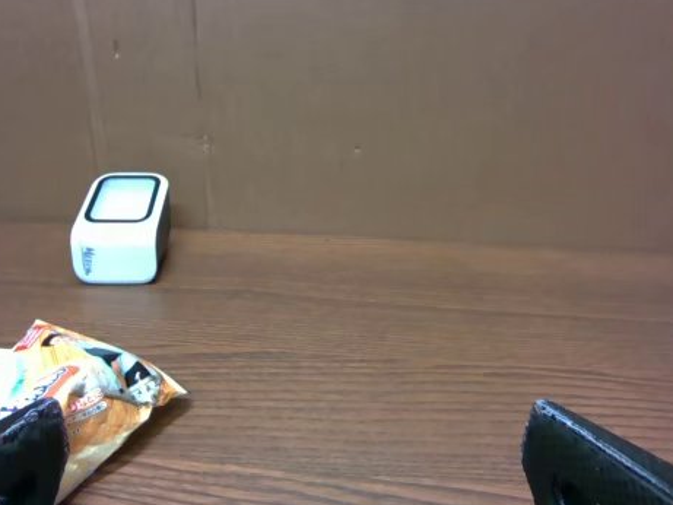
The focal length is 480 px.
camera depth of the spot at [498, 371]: 40.4cm.
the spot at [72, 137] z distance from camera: 58.6cm.
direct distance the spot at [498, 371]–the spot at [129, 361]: 29.1cm.
